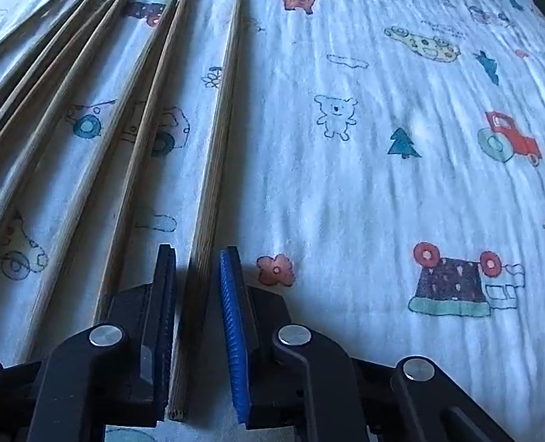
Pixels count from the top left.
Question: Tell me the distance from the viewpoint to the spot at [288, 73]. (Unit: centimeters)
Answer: 18.6

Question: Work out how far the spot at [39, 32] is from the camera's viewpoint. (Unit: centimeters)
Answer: 18.3

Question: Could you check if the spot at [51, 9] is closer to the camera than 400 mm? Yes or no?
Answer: yes

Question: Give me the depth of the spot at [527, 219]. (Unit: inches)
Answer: 6.4

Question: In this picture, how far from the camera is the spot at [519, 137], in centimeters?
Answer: 19.0

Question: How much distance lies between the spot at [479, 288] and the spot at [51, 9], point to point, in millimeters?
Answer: 265

